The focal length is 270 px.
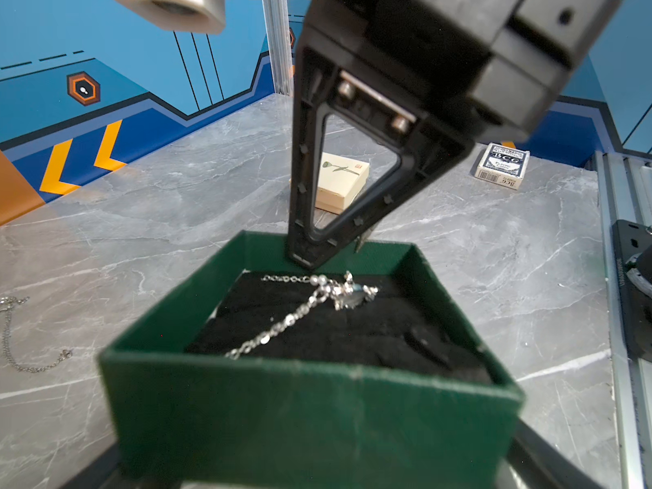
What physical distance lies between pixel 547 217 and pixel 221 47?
2.327ft

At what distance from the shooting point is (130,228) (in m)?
0.38

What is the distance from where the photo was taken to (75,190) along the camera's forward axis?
45.1 centimetres

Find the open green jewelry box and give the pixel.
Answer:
(308, 406)

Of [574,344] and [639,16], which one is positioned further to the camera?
[639,16]

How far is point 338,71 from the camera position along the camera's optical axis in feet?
0.27

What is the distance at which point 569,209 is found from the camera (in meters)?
0.39

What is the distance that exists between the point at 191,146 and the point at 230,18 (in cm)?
30.5

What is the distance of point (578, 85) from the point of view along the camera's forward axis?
0.46 metres

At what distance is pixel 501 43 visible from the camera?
59 mm

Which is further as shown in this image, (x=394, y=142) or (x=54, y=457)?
(x=54, y=457)

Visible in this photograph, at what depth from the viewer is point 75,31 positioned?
419mm

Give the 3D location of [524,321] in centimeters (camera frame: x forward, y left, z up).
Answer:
(27.6, -20.1, -7.3)

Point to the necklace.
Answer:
[316, 296]

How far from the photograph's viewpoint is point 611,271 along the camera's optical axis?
31.6 cm

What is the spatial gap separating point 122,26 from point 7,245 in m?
0.37

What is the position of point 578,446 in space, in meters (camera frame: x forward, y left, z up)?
(0.208, -0.193, -0.144)

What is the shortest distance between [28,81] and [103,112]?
0.304 feet

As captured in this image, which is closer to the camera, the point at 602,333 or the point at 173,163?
the point at 602,333
